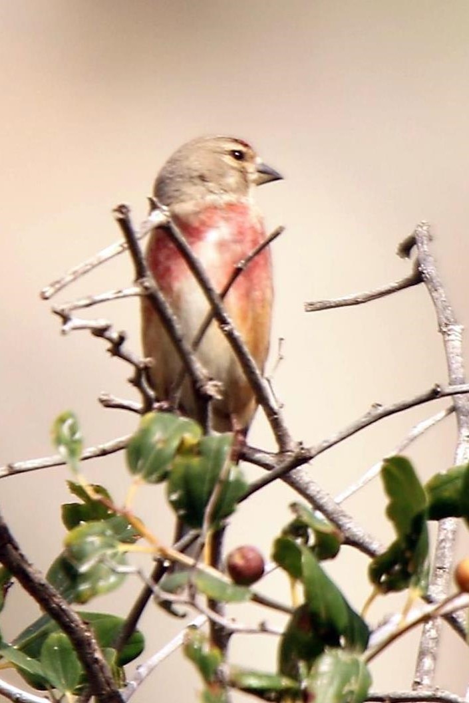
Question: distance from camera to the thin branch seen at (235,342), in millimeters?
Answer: 599mm

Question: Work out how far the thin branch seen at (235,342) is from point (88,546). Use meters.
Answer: 0.117m

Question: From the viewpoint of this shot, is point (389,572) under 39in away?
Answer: Yep

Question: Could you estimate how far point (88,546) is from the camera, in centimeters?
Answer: 50.5cm

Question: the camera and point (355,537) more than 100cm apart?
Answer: Nope

